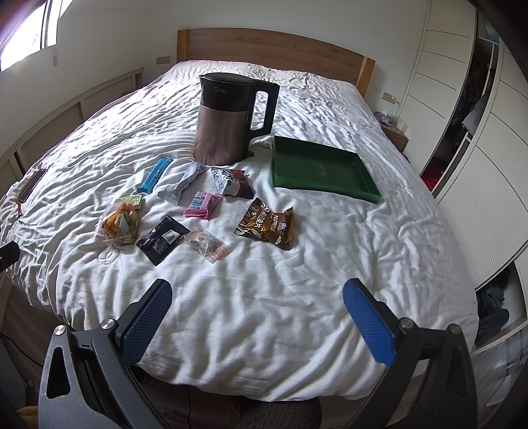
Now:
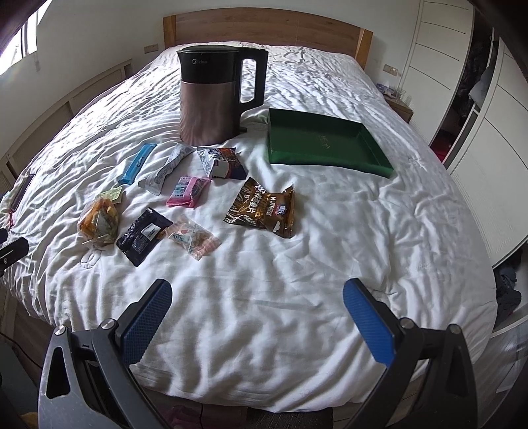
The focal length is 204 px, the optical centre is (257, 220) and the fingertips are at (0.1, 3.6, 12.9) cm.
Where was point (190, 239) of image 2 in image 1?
[206, 245]
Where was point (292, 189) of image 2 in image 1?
[292, 210]
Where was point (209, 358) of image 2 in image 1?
[219, 345]
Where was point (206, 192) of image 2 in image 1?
[218, 207]
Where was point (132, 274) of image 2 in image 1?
[152, 272]
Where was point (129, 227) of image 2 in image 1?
[150, 231]
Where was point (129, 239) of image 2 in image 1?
[151, 241]
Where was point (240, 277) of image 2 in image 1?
[247, 279]
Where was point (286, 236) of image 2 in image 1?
[285, 248]
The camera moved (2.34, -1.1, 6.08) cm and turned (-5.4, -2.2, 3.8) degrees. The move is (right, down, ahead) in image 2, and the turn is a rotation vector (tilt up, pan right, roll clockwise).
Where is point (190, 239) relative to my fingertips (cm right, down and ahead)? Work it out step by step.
Match in image 1: (206, 245)
Lens distortion: small
Corrected for the turn = (206, 245) rotated by (5.4, 2.2, -3.8) degrees = (216, 229)
Shift in x = 216 - 190 = 26 px
Pixels from centre = 216 - 257 = -41 px
Depth = (focal length * move right - pixels from centre * move ahead) / shift = (204 * 2.34 - (-41) * 6.08) / 26 = (477.36 - (-249.28)) / 26 = 726.64 / 26 = 27.9 cm
Right of the camera ~ -9.6 cm
Down from the camera ~ 2.6 cm
Offset = (right, down, depth) - fingertips = (-9.6, 2.6, 27.9) - (0.1, 3.6, 12.9) = (-9.7, -1.0, 15.0) cm
Would closing now pinch that exact spot? no
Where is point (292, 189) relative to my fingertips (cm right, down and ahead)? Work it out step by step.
Match in image 1: (292, 210)
Lens distortion: small
Corrected for the turn = (292, 210) rotated by (5.4, 2.2, -3.8) degrees = (299, 188)
Shift in x = 299 - 292 = 7 px, too small to triangulate
Depth by eye ~ 32.9 cm
Right of the camera = (x - centre x) * depth / focal length = (292 - 257) * 32.9 / 204 = 5.6 cm
Down from the camera = (y - centre y) * depth / focal length = (189 - 220) * 32.9 / 204 = -5.0 cm
Offset = (right, down, depth) - fingertips = (5.6, -5.0, 32.9) - (0.1, 3.6, 12.9) = (5.5, -8.6, 20.0) cm
Would closing now pinch that exact spot? no
